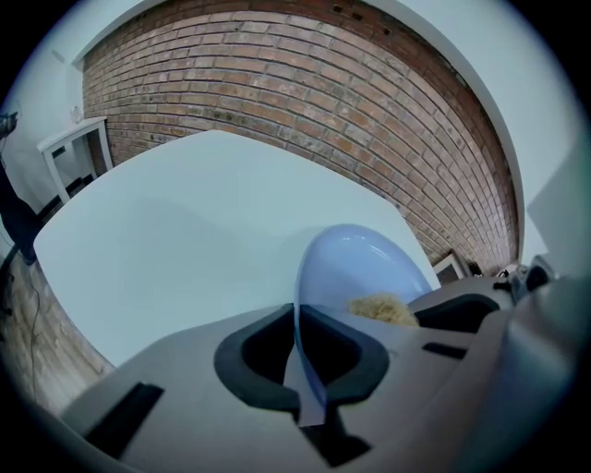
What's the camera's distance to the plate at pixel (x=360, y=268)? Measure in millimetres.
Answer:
I'd estimate 182 mm.
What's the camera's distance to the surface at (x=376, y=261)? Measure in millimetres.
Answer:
I'd estimate 195 mm.
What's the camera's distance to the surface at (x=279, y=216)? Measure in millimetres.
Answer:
I'd estimate 219 mm.
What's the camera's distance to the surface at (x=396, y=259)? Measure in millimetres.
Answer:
I'd estimate 200 mm.
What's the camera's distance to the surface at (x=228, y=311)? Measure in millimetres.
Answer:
I'd estimate 111 mm.
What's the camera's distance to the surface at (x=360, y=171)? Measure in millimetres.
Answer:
I'd estimate 567 mm.
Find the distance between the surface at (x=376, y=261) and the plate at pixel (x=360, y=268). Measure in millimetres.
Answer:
Somewhere around 37 mm.
